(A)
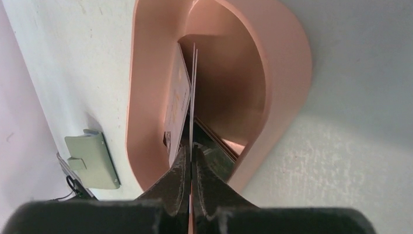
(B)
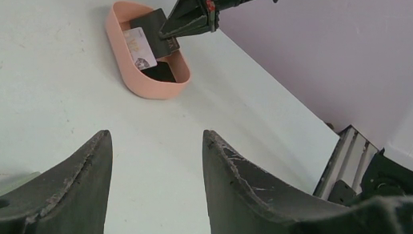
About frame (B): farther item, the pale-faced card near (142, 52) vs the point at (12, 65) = the pale-faced card near (142, 52)
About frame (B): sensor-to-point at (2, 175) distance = 32 cm
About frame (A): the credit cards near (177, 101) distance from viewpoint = 20 cm
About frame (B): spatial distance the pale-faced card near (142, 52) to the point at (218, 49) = 24 cm
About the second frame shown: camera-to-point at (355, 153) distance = 73 cm
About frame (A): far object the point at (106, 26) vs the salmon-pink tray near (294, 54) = the point at (106, 26)
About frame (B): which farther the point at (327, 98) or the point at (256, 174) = the point at (327, 98)
